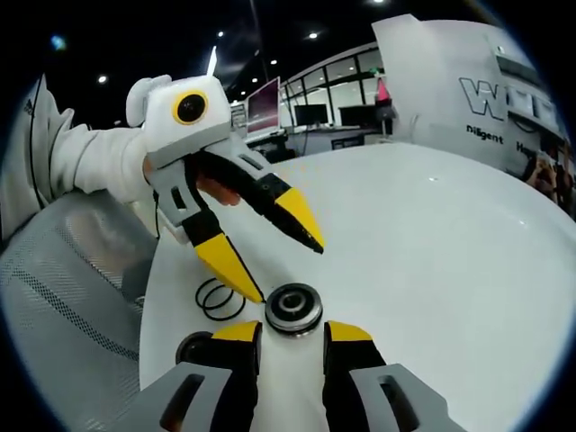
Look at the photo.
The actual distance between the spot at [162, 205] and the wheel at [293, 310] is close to 0.119 m.
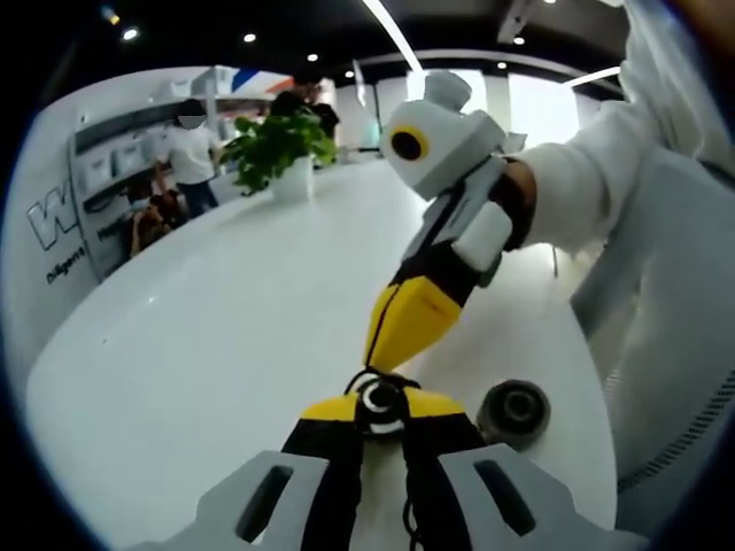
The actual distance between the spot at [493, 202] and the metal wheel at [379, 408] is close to 0.118 m.
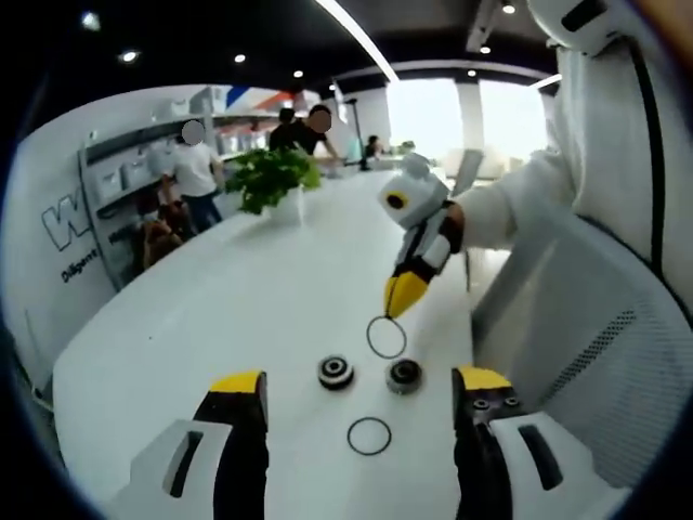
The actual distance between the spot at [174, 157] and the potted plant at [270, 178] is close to 1.511 m.
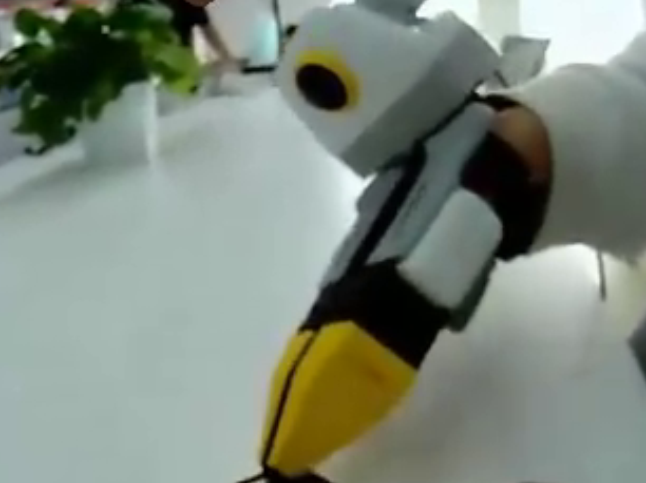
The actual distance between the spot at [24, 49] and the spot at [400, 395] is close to 0.750 m.
